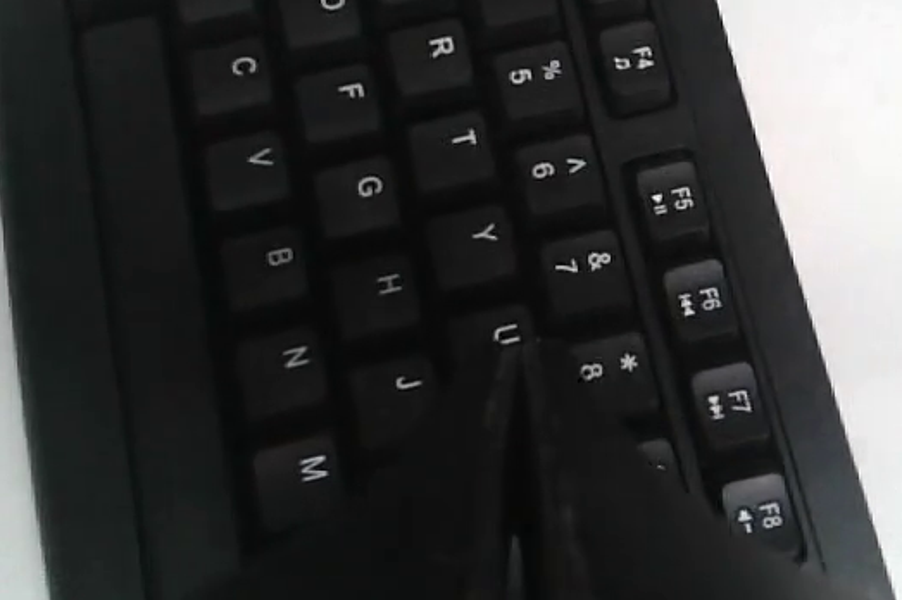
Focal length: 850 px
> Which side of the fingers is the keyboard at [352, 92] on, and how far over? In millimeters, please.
left 30 millimetres
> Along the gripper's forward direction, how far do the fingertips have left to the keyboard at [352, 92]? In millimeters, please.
about 59 millimetres
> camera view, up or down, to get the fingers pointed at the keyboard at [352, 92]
up
